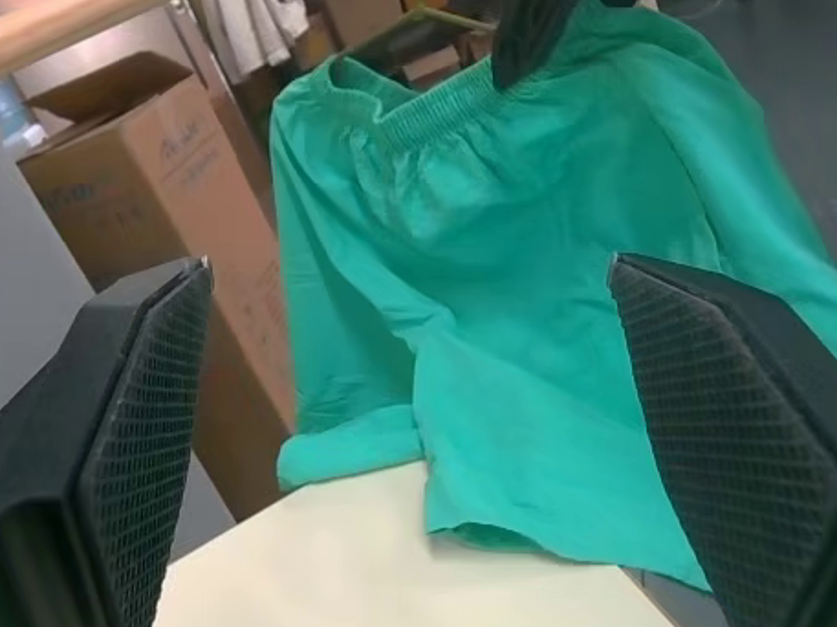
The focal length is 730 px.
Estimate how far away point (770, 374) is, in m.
0.069
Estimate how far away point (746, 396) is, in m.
0.072
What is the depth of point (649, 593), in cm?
31.7
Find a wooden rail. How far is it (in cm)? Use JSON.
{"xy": [97, 2], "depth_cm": 37.0}
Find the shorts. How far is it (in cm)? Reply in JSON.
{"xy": [539, 266], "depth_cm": 43.8}
